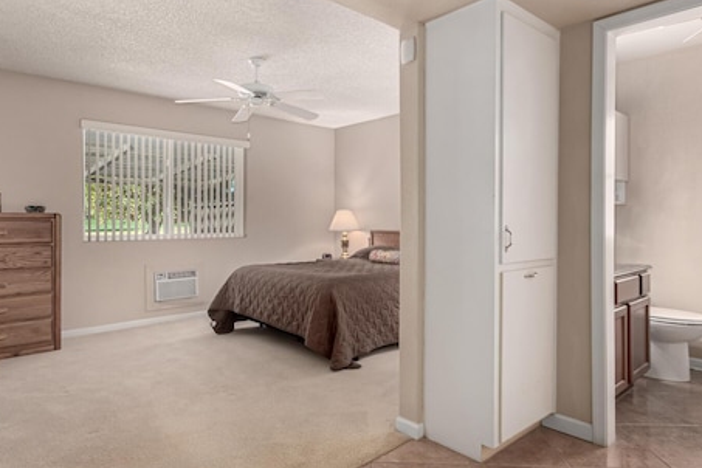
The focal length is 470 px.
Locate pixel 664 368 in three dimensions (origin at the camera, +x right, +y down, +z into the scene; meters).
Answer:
(2.21, 0.94, 3.42)

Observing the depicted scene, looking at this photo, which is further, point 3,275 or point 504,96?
point 3,275

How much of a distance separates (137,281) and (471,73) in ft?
13.7

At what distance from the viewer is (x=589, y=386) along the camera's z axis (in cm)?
249

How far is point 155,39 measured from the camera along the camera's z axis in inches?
134

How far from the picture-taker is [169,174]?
5.22 metres

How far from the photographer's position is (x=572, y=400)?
2.56 m

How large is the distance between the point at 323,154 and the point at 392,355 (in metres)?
3.51

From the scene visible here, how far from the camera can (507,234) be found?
7.19ft

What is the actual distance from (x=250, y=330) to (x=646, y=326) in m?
3.41

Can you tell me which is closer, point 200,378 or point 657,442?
point 657,442

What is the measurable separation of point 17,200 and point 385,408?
377cm

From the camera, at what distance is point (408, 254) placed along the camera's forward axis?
8.24 feet

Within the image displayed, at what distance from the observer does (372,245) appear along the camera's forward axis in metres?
6.08

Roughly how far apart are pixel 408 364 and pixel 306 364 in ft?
4.58

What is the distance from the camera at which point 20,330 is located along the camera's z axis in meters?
3.90

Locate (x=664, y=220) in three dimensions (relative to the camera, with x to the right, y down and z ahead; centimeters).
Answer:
(245, -11, 375)

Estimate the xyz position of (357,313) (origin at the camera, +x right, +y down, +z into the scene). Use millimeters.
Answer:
(46, 643, 3826)

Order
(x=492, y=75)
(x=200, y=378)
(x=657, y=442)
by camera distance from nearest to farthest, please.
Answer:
(x=492, y=75)
(x=657, y=442)
(x=200, y=378)

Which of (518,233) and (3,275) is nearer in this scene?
(518,233)

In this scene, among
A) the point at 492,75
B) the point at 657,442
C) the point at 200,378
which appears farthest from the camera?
the point at 200,378

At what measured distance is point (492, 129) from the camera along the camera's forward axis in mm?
2115

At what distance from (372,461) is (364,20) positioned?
268cm
